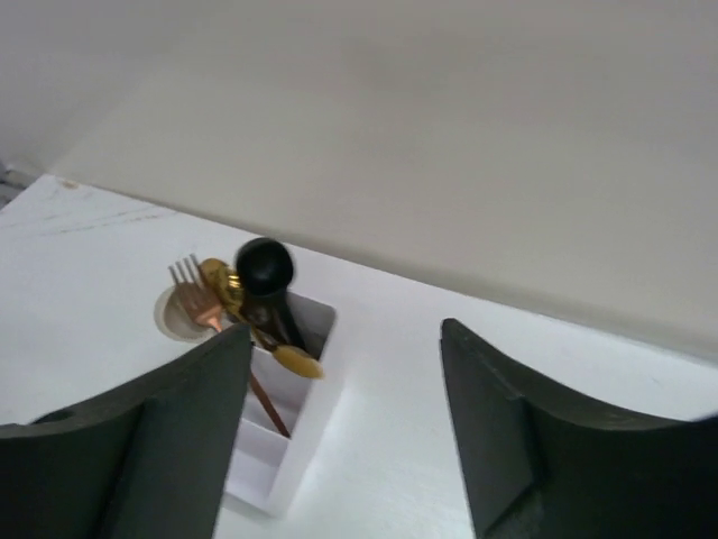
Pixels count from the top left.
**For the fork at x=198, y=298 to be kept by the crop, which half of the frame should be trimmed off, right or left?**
right

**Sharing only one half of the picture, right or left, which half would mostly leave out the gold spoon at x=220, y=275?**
right

